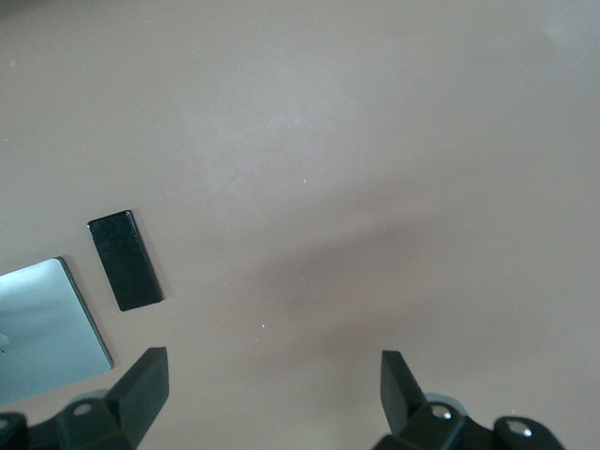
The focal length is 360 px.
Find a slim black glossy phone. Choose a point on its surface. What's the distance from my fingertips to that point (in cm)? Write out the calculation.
Where the fingertips would meet: pixel (278, 358), depth ≈ 16.4 cm
Slim black glossy phone: pixel (115, 233), depth ≈ 57.6 cm
Forward = object depth − fingertip depth = 57.6 − 16.4 = 41.2 cm
Right of the fingertips ≈ -28.7 cm
Down from the fingertips ≈ -4.8 cm
Distance = √(forward² + right² + down²) = √(41.2² + (-28.7)² + (-4.8)²) = 50.4 cm
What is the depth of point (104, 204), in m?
0.573
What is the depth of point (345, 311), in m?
0.603
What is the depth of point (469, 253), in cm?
58.4
